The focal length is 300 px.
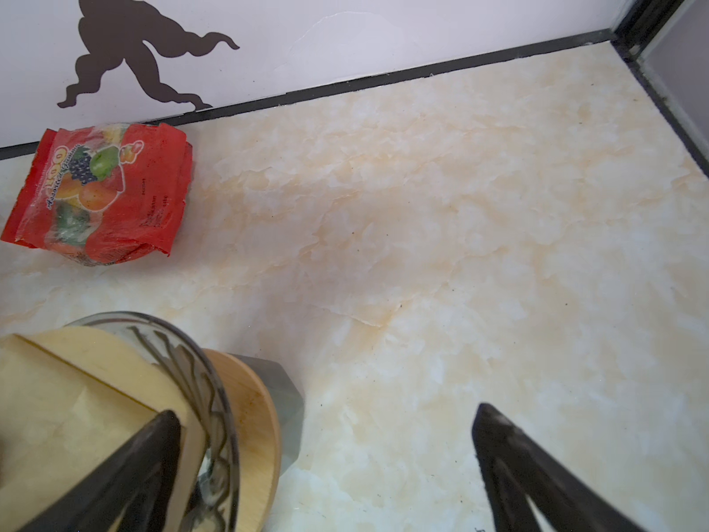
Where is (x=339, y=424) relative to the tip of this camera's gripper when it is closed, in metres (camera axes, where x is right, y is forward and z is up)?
(-0.003, 0.147, -0.072)

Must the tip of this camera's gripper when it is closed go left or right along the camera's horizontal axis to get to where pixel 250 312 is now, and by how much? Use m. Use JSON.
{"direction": "left", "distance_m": 0.088}

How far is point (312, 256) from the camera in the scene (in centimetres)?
29.1

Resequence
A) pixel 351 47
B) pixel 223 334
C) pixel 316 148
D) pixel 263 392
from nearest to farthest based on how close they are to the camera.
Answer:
pixel 263 392
pixel 223 334
pixel 316 148
pixel 351 47

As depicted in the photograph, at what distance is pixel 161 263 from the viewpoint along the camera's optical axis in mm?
293

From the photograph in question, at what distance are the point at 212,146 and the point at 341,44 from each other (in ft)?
0.652

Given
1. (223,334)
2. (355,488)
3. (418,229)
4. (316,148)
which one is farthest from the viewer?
(316,148)

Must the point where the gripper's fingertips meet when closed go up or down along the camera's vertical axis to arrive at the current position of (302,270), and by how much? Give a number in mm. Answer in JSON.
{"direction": "up", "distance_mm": 43}

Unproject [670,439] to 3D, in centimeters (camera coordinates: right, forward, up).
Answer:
(21.7, 23.7, -11.2)

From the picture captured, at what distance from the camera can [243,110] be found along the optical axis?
384 millimetres

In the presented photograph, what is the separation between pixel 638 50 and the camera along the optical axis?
400 mm

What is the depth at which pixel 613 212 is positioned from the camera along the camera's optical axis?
0.972ft

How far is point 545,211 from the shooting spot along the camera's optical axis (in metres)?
0.298

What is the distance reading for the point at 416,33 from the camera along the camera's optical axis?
0.366 m

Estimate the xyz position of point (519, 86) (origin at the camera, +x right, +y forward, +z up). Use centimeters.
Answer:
(18.5, 35.3, 19.2)

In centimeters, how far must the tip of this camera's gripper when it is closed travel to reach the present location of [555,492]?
5.9

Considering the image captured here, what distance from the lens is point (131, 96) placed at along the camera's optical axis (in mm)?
358

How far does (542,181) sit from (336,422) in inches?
11.25

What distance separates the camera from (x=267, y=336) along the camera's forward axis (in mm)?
267

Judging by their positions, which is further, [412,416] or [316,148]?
[316,148]

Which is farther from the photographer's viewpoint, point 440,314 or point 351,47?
point 351,47

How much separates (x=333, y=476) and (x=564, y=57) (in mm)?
476

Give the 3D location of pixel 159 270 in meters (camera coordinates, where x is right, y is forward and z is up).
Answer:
(-0.204, 0.291, -0.005)

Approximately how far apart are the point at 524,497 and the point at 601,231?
0.928 feet

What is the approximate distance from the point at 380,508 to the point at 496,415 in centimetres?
18.3

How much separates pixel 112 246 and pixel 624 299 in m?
0.447

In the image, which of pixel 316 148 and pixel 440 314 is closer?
pixel 440 314
